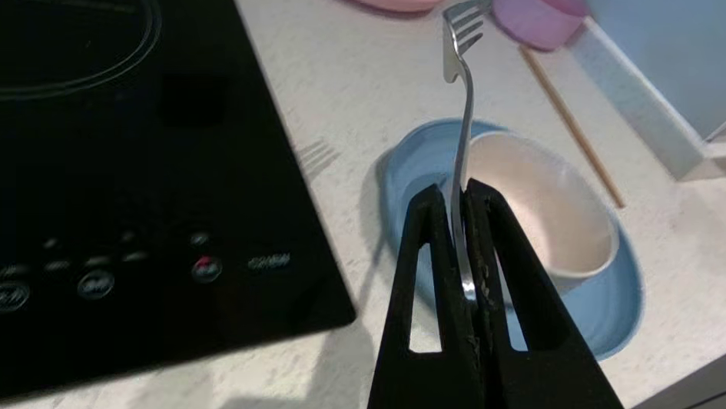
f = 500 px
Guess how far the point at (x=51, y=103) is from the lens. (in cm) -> around 27.6 centimeters
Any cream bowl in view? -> yep
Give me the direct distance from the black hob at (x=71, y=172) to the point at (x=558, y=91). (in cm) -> around 45.6 centimeters
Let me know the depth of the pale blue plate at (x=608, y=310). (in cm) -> around 32.4 centimeters
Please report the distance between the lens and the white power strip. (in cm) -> I don't see a white power strip.
